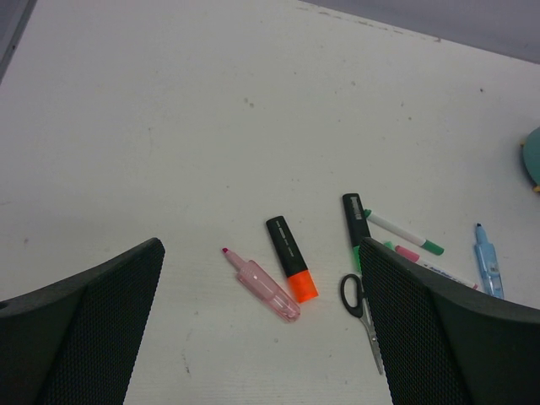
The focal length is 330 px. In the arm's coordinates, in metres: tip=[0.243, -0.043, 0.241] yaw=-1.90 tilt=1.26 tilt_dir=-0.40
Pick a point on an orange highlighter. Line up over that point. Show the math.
Orange highlighter: pixel (295, 267)
Spot straight below the gripper: (217, 310)
Gap right in the picture ≈ 0.084 m
Gap up in the picture ≈ 0.047 m
Picture right, in the arm's axes = (cos(yaw), sin(yaw)) = (cos(-1.90), sin(-1.90)) = (-0.323, -0.946)
Picture up, in the arm's axes = (-sin(yaw), cos(yaw)) = (0.946, -0.323)
Move = gap right · picture right + gap up · picture up = 0.084 · (-0.323, -0.946) + 0.047 · (0.946, -0.323) = (0.017, -0.095) m
New position = tip + move = (0.243, -0.043) + (0.017, -0.095) = (0.260, -0.138) m
Length of the move = √(0.017² + (-0.095)²) = 0.097 m
Lined up already (within 0.02 m)? 0.097 ≥ 0.02, so no
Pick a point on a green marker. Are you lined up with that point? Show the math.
Green marker: pixel (418, 240)
Spot straight below the gripper: (217, 310)
Gap right in the picture ≈ 0.262 m
Gap up in the picture ≈ 0.094 m
Picture right, in the arm's axes = (cos(yaw), sin(yaw)) = (cos(-1.90), sin(-1.90)) = (-0.323, -0.946)
Picture up, in the arm's axes = (-sin(yaw), cos(yaw)) = (0.946, -0.323)
Move = gap right · picture right + gap up · picture up = 0.262 · (-0.323, -0.946) + 0.094 · (0.946, -0.323) = (0.004, -0.278) m
New position = tip + move = (0.243, -0.043) + (0.004, -0.278) = (0.247, -0.321) m
Length of the move = √(0.004² + (-0.278)²) = 0.278 m
Lined up (within 0.02 m)? 0.278 ≥ 0.02, so no
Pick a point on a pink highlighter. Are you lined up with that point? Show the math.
Pink highlighter: pixel (251, 276)
Spot straight below the gripper: (217, 310)
Gap right in the picture ≈ 0.034 m
Gap up in the picture ≈ 0.036 m
Picture right, in the arm's axes = (cos(yaw), sin(yaw)) = (cos(-1.90), sin(-1.90)) = (-0.323, -0.946)
Picture up, in the arm's axes = (-sin(yaw), cos(yaw)) = (0.946, -0.323)
Move = gap right · picture right + gap up · picture up = 0.034 · (-0.323, -0.946) + 0.036 · (0.946, -0.323) = (0.023, -0.044) m
New position = tip + move = (0.243, -0.043) + (0.023, -0.044) = (0.266, -0.087) m
Length of the move = √(0.023² + (-0.044)²) = 0.050 m
Lined up (within 0.02 m)? 0.050 ≥ 0.02, so no
